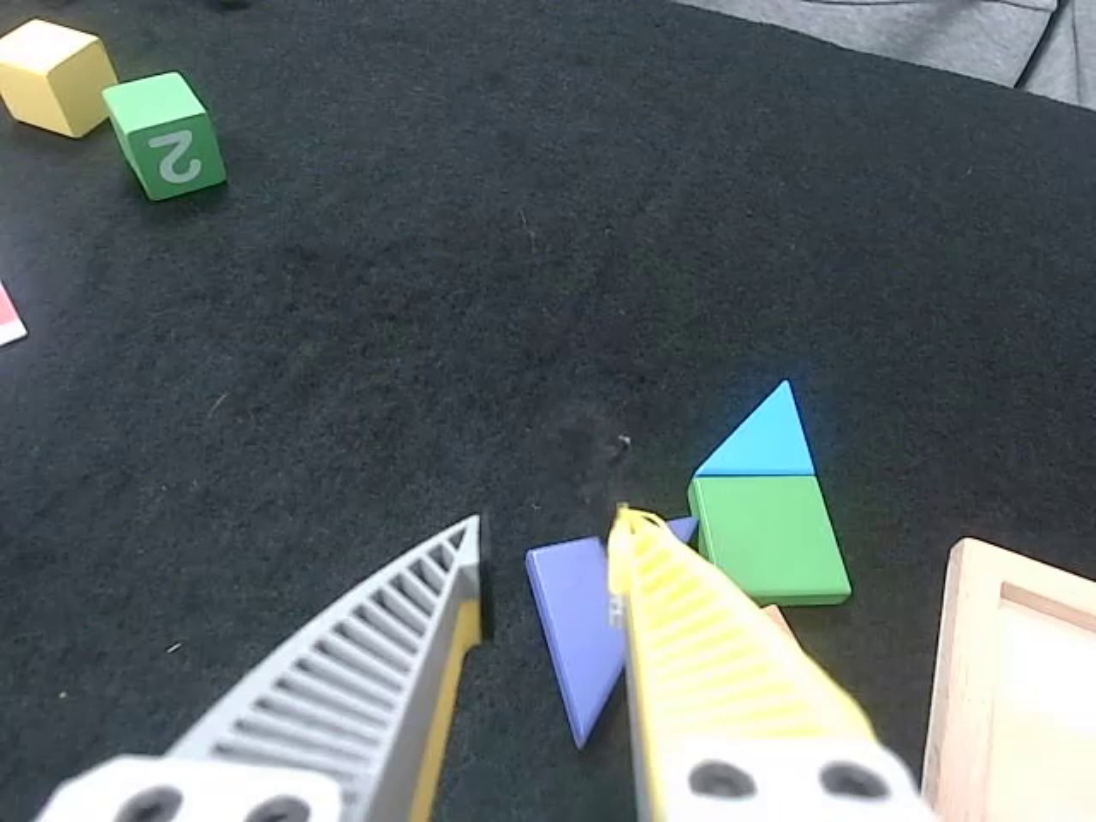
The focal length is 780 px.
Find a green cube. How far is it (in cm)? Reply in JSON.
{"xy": [165, 136], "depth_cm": 25.6}
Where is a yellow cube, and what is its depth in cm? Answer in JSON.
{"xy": [55, 77], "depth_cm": 26.7}
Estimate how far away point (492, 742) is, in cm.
17.3
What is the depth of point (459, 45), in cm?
34.2
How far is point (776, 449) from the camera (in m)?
0.21
